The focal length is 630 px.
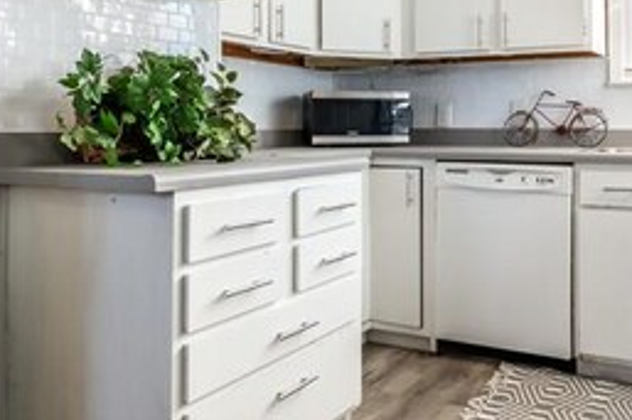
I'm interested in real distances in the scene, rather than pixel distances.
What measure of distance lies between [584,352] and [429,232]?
2.89 ft

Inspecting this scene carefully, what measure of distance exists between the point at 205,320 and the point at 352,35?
198 centimetres

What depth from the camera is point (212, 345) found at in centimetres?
178

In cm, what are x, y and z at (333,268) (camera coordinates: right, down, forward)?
(8, 19, 219)

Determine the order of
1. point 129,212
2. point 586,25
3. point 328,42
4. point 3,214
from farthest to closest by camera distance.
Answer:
1. point 328,42
2. point 586,25
3. point 3,214
4. point 129,212

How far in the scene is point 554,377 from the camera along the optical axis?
2.67 meters

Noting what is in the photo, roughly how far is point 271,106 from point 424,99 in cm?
85

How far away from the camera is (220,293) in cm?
179

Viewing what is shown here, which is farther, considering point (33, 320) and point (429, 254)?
point (429, 254)

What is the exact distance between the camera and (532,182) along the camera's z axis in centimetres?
268

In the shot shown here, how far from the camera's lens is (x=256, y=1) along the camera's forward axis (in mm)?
2947

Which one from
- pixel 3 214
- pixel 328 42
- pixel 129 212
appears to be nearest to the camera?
pixel 129 212

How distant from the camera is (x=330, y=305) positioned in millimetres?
2188

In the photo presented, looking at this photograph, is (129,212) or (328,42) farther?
(328,42)

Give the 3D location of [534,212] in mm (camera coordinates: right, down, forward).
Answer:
(969, 18, 2687)

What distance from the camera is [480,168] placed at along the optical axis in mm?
2821

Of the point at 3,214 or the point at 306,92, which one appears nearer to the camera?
the point at 3,214

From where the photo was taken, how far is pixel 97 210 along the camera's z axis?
181 centimetres

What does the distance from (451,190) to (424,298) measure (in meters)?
0.54

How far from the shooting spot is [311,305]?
210 cm

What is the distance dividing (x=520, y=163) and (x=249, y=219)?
54.9 inches

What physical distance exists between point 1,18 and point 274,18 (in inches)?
50.3

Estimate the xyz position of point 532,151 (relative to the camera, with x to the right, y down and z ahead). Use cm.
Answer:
(97, -26, 269)
